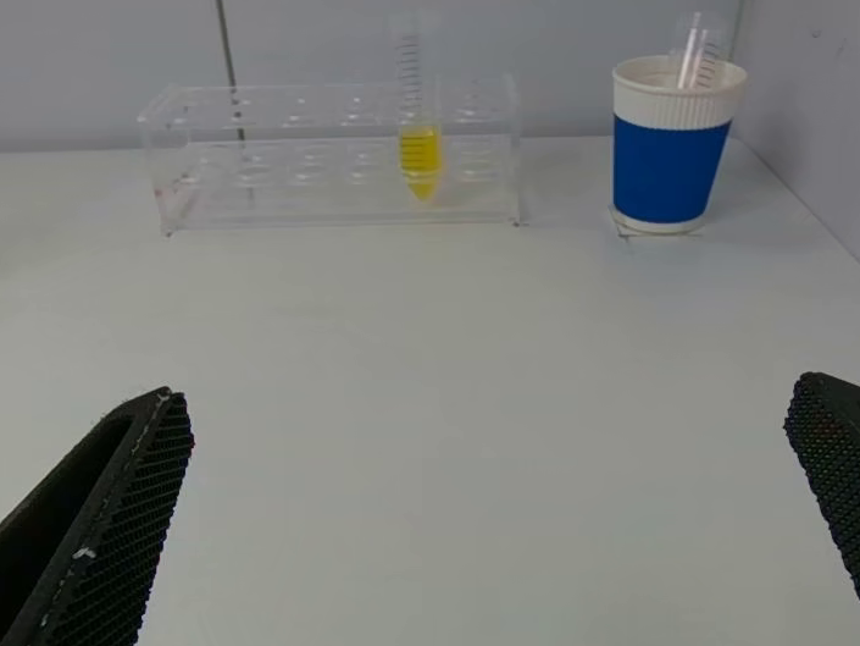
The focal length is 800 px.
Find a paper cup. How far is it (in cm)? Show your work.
Position in the image: (669, 121)
Edge pixels: (679, 89), (679, 232)
Apparent span = 232 - 89 = 143 px
Real span ~ 8.6 cm
Distance = focal length * real span / apparent span = 800 * 8.6 / 143 = 48.1 cm
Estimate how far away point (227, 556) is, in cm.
28.9
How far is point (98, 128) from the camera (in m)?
0.668
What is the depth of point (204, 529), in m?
0.301
